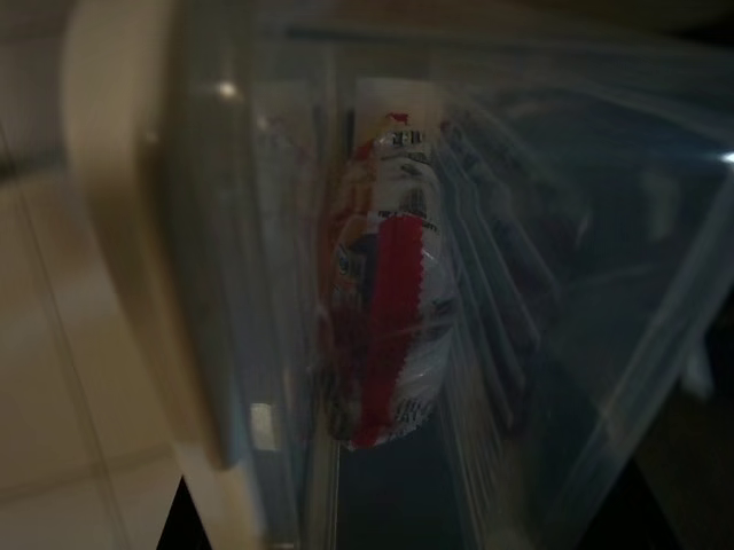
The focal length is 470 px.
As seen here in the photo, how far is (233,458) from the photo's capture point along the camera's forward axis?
129 mm

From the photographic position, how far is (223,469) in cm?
11.9

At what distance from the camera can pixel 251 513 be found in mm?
84

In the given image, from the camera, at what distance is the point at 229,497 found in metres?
0.093

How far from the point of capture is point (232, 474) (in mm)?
111
